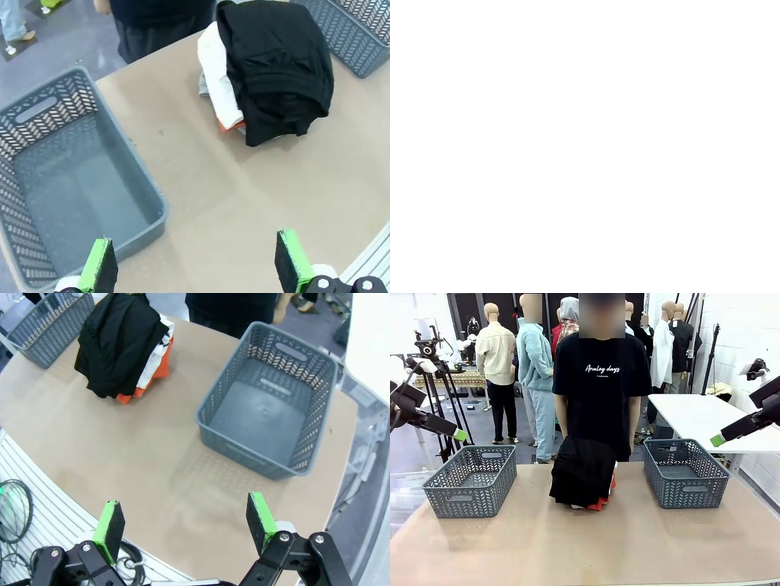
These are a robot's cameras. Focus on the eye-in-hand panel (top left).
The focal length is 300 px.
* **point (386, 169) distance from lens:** 21.1 inches
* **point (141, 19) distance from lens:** 30.1 inches
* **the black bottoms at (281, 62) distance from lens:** 16.9 inches
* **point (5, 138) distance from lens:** 18.7 inches
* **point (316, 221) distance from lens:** 19.2 inches
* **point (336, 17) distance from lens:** 23.3 inches
